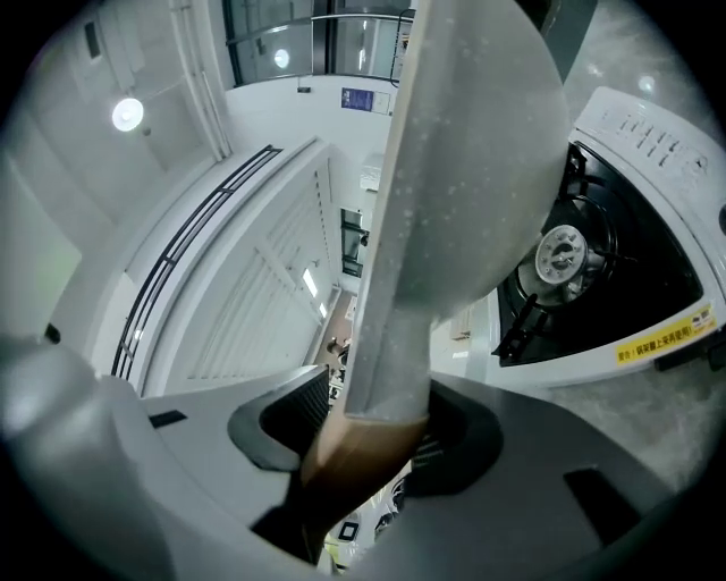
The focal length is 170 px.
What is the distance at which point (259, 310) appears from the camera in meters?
2.49

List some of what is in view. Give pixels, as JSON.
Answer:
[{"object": "white single-burner gas stove", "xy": [619, 254]}]

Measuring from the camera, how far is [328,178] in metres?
2.79

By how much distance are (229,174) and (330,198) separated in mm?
1941

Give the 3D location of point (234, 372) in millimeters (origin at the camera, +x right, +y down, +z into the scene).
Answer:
(-2034, 1358, 2148)

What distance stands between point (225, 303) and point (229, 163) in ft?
9.07

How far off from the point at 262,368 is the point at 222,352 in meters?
1.41

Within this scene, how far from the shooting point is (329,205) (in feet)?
11.07

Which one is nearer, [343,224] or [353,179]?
[353,179]

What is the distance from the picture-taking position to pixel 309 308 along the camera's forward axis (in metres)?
4.34

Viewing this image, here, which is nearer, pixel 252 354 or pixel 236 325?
pixel 236 325

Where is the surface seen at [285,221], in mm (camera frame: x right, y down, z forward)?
(-1222, -1002, 2442)

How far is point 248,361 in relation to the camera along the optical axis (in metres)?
2.50

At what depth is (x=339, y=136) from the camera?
2.09 metres

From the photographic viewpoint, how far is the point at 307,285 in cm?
330.5

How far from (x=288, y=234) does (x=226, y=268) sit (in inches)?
58.72

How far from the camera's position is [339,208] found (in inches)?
138.82

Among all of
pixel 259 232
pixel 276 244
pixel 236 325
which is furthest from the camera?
pixel 276 244
